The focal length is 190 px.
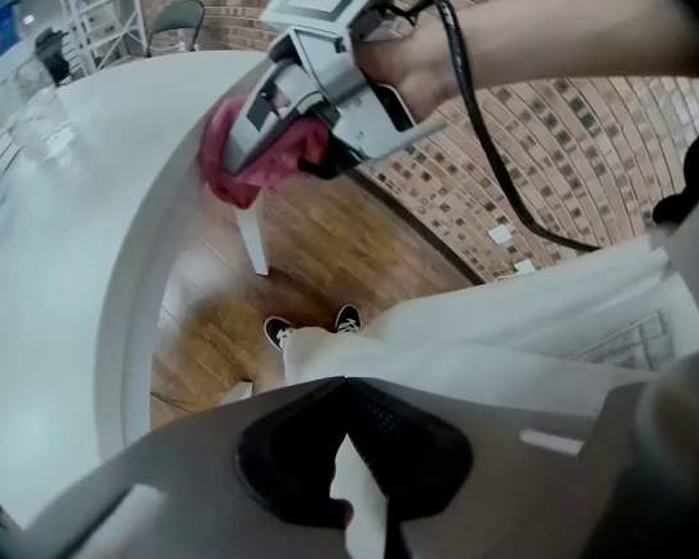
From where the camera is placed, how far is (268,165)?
0.145 m

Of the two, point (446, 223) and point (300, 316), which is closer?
point (300, 316)

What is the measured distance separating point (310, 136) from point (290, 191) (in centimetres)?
94.8

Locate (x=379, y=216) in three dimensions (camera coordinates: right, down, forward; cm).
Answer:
(17.4, -36.9, 110.2)

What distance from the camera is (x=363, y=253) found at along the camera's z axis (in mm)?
1000

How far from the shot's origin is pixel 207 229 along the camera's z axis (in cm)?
78.0

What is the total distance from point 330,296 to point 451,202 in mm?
758

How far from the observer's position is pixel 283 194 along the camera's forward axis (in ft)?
3.123

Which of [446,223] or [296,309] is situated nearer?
[296,309]

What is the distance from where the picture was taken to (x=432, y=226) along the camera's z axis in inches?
42.01

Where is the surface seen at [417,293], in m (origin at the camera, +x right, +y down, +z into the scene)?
(0.377, 0.077, 1.042)

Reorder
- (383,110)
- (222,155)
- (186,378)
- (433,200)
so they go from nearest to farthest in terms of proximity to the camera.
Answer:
(383,110)
(222,155)
(186,378)
(433,200)

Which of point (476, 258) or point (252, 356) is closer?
point (252, 356)

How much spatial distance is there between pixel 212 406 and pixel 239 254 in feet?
2.165

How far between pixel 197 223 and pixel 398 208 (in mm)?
1076

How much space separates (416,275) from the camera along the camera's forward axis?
107.1 cm

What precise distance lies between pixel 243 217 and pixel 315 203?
2.140 feet

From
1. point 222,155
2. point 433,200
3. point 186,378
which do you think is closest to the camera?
point 222,155

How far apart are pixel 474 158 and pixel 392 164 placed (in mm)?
396

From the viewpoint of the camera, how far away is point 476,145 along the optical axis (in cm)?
61.6

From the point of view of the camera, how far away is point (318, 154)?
15.6 cm

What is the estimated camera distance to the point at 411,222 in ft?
3.674

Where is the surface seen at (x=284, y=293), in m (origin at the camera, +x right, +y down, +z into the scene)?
(-0.282, 0.062, 0.822)
